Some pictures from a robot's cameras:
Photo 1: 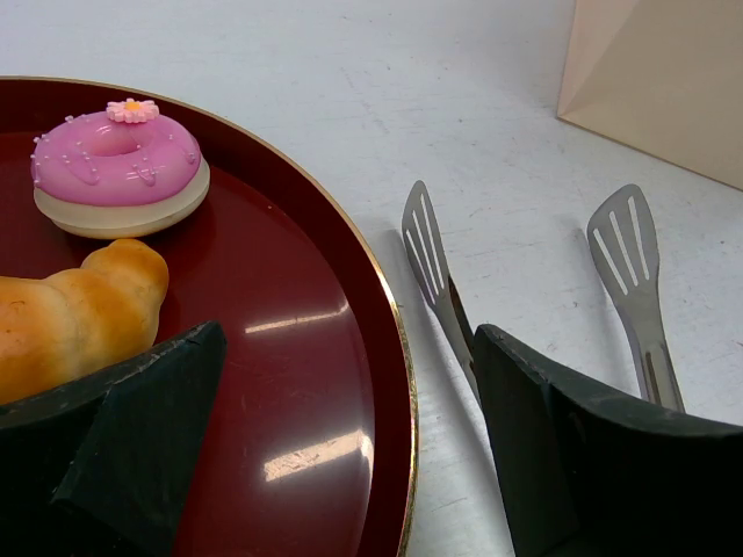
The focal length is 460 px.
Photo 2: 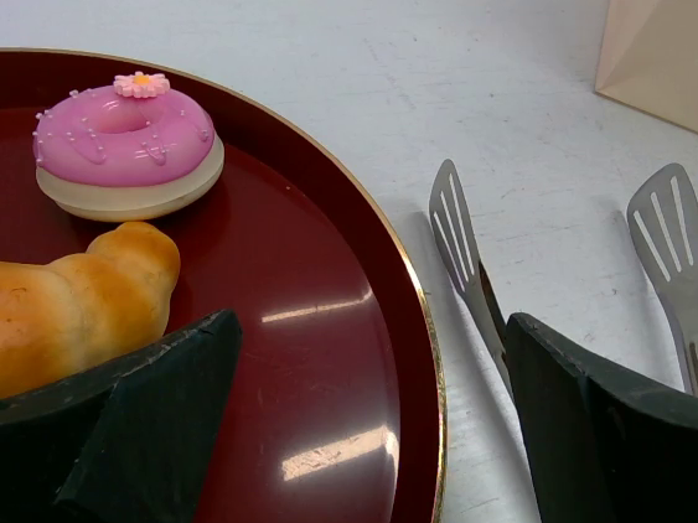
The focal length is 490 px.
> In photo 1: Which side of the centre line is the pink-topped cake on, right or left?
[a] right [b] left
[b]
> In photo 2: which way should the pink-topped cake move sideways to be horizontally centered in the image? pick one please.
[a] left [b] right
[b]
